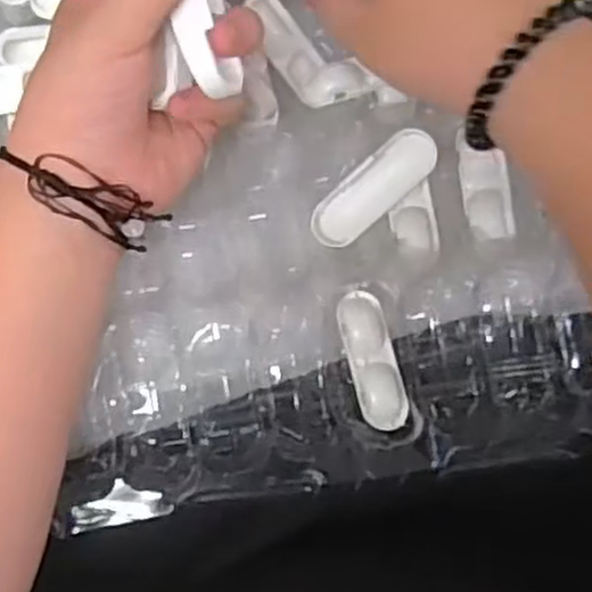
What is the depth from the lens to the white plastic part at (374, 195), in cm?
38.6
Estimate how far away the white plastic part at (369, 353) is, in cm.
38.1
